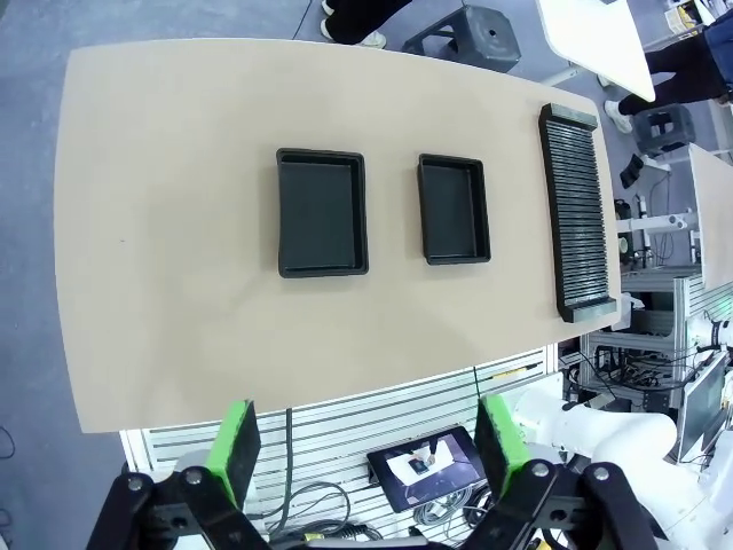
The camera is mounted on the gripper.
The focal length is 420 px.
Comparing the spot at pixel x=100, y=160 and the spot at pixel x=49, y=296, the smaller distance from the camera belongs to the spot at pixel x=100, y=160.
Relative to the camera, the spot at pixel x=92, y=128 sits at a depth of 487 millimeters.
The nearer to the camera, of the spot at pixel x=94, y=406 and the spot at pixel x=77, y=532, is the spot at pixel x=94, y=406.
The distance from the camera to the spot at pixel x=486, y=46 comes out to 1366 millimeters.
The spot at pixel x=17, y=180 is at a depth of 1067 millimeters.
